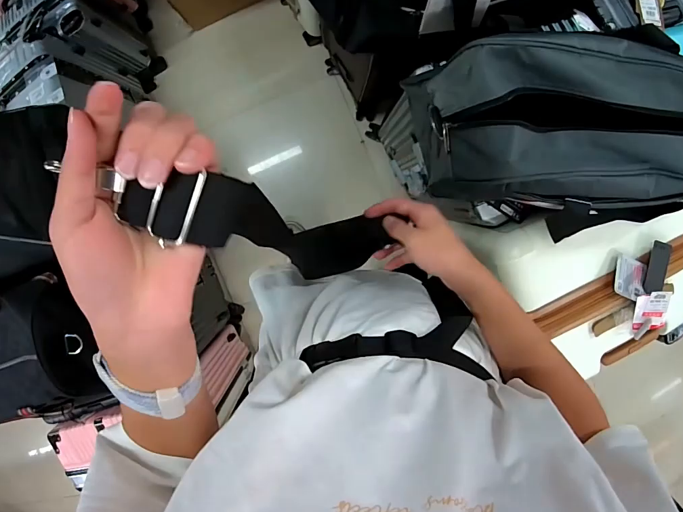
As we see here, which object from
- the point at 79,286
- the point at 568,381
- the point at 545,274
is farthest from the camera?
the point at 545,274

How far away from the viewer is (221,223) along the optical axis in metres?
0.22

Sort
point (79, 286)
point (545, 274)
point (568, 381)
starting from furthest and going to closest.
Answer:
point (545, 274) → point (568, 381) → point (79, 286)

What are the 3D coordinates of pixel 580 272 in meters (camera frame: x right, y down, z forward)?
(0.389, 0.018, 0.599)

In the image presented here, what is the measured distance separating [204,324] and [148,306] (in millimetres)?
971

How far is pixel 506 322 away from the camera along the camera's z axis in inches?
15.85

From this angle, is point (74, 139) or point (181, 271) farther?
point (181, 271)

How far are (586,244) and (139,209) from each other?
0.65 m

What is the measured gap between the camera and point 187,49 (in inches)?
47.29

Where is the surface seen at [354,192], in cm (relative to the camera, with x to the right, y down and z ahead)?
(4.2, -20.2, 132.7)

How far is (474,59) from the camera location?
0.38m

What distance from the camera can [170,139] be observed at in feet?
0.58

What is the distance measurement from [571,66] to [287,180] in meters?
1.03

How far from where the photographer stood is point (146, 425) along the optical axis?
0.27 metres

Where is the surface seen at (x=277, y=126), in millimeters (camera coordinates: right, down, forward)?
(-198, -419, 1286)

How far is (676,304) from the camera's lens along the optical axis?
616mm

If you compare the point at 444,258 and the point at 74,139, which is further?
the point at 444,258

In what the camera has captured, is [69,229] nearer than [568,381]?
Yes

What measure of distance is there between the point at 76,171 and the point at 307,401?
0.667 ft

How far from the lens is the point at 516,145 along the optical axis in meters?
0.40

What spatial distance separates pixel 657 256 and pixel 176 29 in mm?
1464

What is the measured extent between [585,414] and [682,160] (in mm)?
349

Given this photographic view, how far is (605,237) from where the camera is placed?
1.960 feet
